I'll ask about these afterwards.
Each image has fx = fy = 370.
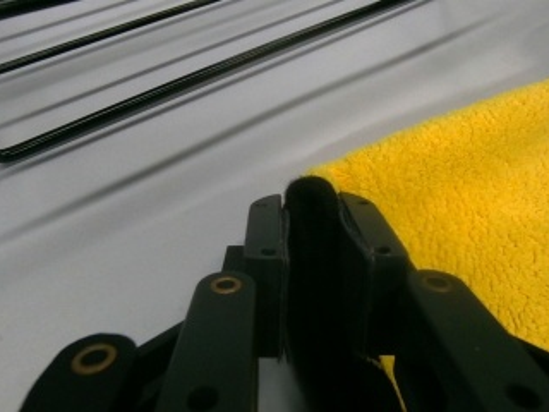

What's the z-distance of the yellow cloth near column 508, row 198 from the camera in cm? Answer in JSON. {"result_cm": 11.5}
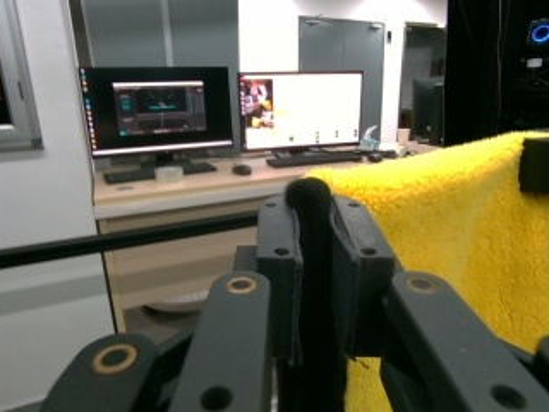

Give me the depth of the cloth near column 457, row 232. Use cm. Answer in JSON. {"result_cm": 15.1}
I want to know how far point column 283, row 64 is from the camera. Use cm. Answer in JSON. {"result_cm": 471.0}
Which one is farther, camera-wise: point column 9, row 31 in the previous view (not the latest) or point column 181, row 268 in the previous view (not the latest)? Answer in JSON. {"result": "point column 9, row 31 in the previous view (not the latest)"}
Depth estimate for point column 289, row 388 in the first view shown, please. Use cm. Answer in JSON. {"result_cm": 8.5}
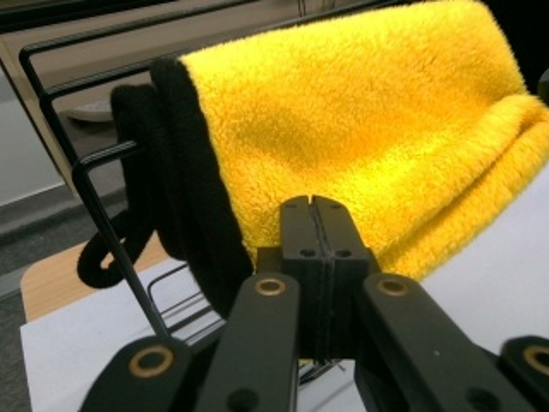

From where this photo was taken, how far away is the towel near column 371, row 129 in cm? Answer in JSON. {"result_cm": 13.5}
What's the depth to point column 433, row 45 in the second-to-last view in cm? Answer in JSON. {"result_cm": 585.2}
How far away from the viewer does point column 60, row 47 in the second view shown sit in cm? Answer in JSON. {"result_cm": 102.1}
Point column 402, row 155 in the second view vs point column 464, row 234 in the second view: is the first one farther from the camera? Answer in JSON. {"result": true}
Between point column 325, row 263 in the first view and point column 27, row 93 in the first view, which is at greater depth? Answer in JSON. {"result": "point column 27, row 93 in the first view"}
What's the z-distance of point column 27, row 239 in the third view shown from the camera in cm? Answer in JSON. {"result_cm": 125.3}
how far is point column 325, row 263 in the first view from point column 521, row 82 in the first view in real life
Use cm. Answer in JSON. {"result_cm": 13.1}
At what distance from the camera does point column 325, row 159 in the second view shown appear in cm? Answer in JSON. {"result_cm": 171.8}
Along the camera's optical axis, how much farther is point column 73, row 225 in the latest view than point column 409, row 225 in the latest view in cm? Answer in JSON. {"result_cm": 118.3}
